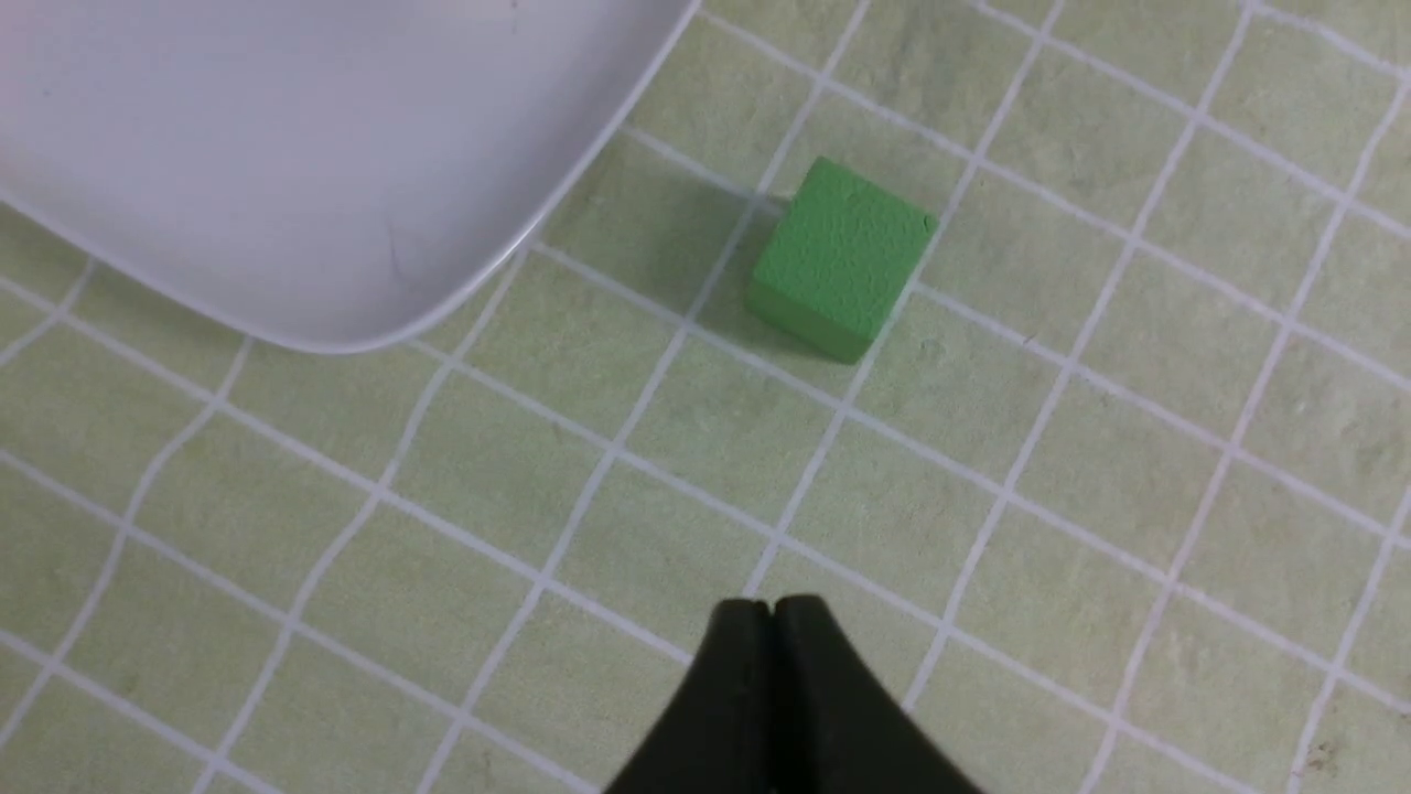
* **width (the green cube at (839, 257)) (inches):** 1.3
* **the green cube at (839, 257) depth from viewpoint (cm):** 24.1
